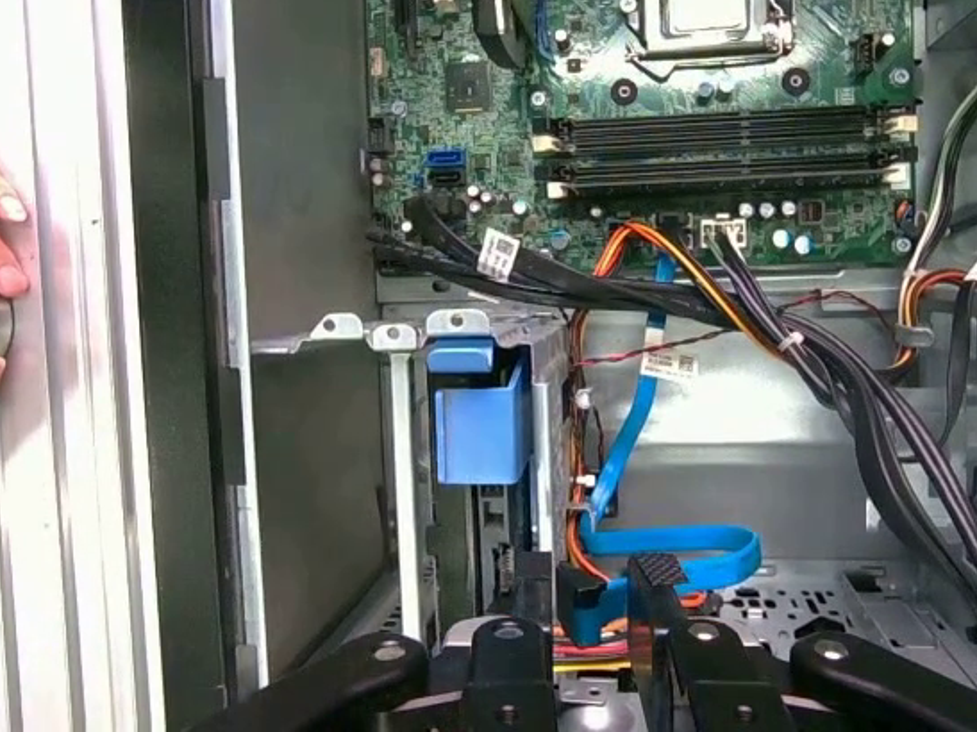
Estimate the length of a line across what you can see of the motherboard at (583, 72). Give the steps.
Real size ≈ 24.5 cm
Opposite edges: (367, 72), (915, 72)
Apparent size = 915 − 367 = 548 px
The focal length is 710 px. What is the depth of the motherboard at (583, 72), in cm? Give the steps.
Distance from the camera = focal length × real size ÷ apparent size = 710 × 24.5 ÷ 548 = 31.7 cm
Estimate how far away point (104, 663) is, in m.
0.391
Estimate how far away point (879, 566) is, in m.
0.331
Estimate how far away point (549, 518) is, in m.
0.202
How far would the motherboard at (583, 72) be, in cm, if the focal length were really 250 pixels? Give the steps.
Distance from the camera = focal length × real size ÷ apparent size = 250 × 24.5 ÷ 548 = 11.2 cm
